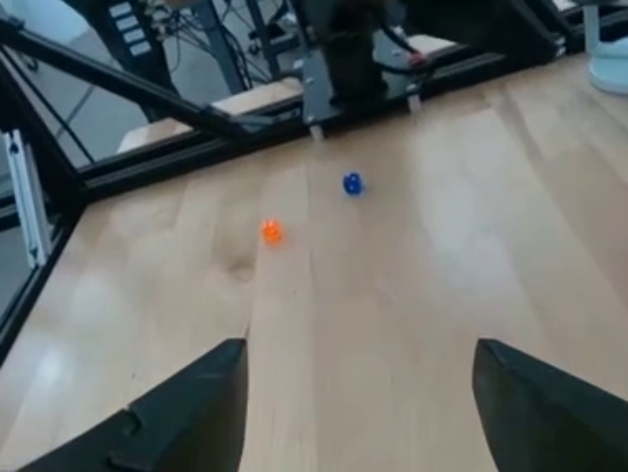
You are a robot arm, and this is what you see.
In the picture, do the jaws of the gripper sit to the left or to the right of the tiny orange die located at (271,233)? Right
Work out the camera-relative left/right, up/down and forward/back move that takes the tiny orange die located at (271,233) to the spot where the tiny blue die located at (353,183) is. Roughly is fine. Right by 3 inches, up by 2 inches, forward by 0 inches
